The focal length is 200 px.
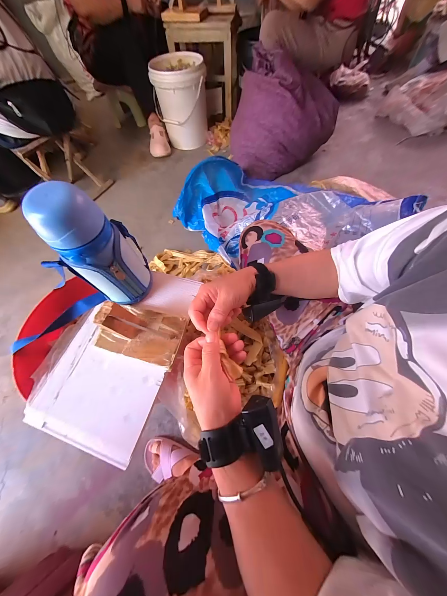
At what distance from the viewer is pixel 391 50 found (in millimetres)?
1638

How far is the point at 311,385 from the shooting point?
12.39 inches

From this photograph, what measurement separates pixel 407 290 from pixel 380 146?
1489 mm

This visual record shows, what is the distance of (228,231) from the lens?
80.8 centimetres

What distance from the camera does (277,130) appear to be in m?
0.952

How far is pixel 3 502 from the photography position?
54.8cm

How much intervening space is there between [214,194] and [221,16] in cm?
98.0

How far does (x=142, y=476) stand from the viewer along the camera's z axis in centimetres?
57.0

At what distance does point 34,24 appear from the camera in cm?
146.6

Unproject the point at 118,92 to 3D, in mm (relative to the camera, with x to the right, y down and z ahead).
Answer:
(-657, -1279, 1268)

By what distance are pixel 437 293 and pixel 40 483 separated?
956 millimetres

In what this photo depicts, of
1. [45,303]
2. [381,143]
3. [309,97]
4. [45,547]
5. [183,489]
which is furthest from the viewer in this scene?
[381,143]

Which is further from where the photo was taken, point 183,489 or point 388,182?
point 388,182

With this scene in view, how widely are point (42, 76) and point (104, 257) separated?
1.023m

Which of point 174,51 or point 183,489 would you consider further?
point 174,51

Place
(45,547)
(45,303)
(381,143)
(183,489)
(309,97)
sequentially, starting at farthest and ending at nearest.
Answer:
(381,143), (309,97), (45,547), (45,303), (183,489)

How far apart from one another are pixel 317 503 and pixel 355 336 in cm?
22.5

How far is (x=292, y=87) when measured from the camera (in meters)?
0.873

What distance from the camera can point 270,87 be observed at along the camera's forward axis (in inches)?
34.72

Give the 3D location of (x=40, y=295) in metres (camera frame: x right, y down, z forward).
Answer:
(-0.746, -0.011, 0.829)

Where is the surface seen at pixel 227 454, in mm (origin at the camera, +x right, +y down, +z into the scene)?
(4, 167, 217)

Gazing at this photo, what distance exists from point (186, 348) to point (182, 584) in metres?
0.220

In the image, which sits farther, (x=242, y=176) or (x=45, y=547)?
(x=242, y=176)
